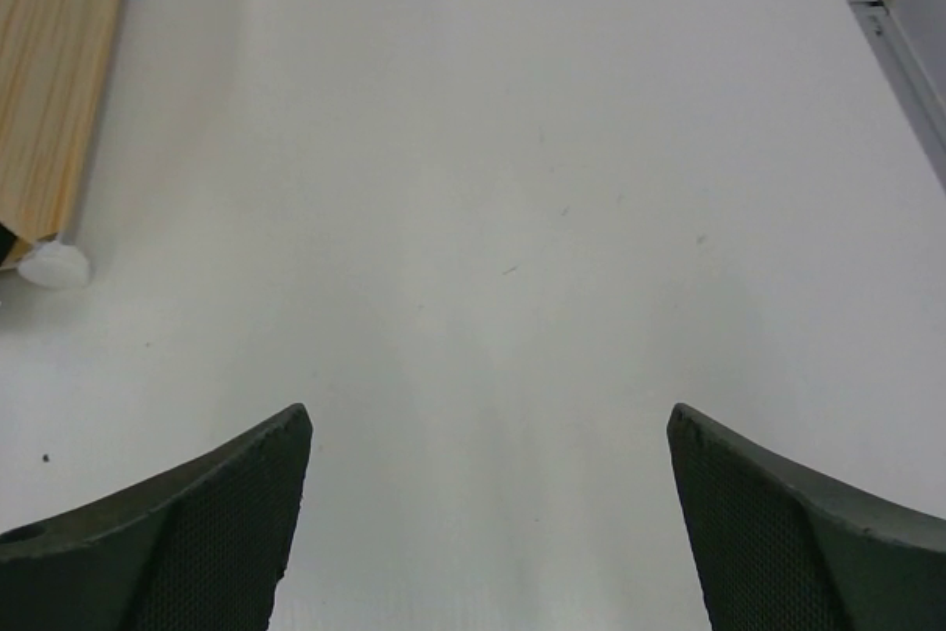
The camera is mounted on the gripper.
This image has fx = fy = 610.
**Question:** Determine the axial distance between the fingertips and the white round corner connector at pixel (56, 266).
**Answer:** 7.6 in

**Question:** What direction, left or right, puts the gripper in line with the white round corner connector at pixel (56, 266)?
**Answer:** left

